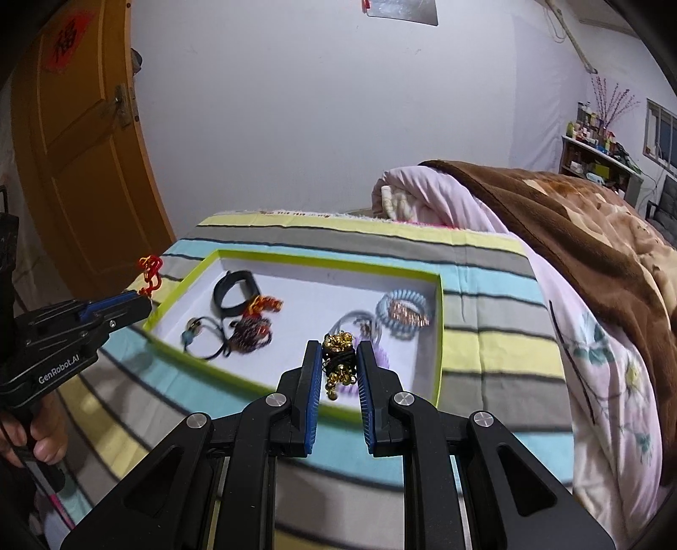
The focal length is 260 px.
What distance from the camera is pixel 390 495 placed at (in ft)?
0.42

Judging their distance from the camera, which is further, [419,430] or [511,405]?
[511,405]

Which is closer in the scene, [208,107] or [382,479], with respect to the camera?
[382,479]

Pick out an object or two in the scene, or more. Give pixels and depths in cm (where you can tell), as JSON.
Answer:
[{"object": "green-rimmed white tray", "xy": [437, 339], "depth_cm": 20.0}, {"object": "blue coil tie", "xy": [384, 314]}, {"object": "pink quilt", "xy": [465, 203], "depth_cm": 47.4}, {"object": "orange door", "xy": [85, 147]}, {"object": "black band", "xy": [235, 292]}]

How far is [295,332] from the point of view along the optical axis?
245mm

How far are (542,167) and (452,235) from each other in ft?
6.37

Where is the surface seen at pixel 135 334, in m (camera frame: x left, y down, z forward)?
(0.248, 0.062, 0.247)

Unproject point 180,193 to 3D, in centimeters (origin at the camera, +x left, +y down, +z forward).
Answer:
(82.1, -47.8, 113.0)

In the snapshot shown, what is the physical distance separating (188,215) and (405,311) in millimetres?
1371

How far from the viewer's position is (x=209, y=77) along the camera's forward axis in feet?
2.61

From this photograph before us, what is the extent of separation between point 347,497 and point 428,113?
149.7 cm

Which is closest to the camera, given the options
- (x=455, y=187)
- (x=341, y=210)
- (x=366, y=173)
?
(x=455, y=187)

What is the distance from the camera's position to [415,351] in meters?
0.22

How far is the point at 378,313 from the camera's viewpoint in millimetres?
252

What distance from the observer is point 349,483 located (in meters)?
0.14

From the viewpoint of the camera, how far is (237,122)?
98.1cm

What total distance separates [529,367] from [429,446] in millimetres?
201

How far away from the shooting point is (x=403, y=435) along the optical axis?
2.55 inches
